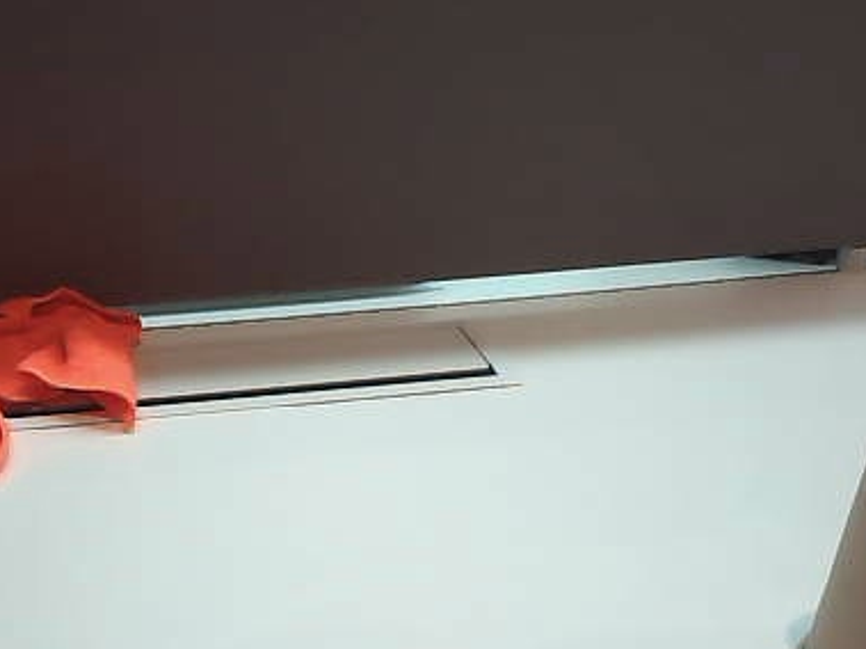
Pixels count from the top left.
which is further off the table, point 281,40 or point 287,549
Of point 281,40 and point 287,549, point 281,40 is higher.

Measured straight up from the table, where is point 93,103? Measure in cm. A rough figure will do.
Measured up from the table, point 93,103 is at 15 cm.

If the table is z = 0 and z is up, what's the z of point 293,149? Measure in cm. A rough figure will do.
Measured up from the table, point 293,149 is at 12 cm.

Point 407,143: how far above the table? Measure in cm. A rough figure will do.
Relative to the table, the height of point 407,143 is 12 cm.

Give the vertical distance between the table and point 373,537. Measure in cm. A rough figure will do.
Point 373,537 is 0 cm above the table.

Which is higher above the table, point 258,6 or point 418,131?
Of point 258,6 and point 418,131, point 258,6 is higher.

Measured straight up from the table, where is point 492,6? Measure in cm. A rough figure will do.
Point 492,6 is 19 cm above the table.

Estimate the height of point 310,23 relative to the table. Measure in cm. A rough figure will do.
Relative to the table, the height of point 310,23 is 19 cm.

